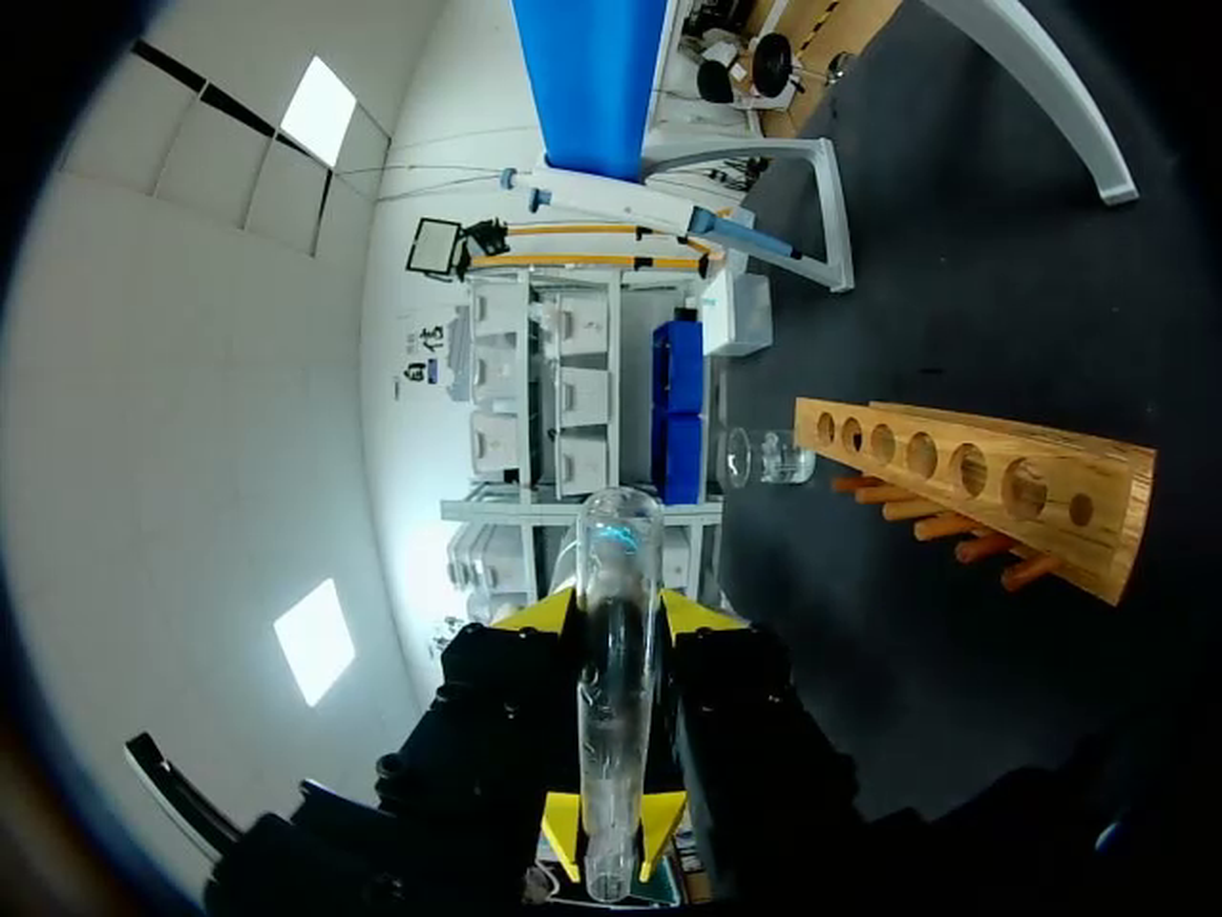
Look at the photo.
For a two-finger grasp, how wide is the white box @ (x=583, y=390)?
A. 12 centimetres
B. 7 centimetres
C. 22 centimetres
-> C.
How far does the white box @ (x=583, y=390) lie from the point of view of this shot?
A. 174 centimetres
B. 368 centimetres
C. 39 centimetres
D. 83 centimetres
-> A.
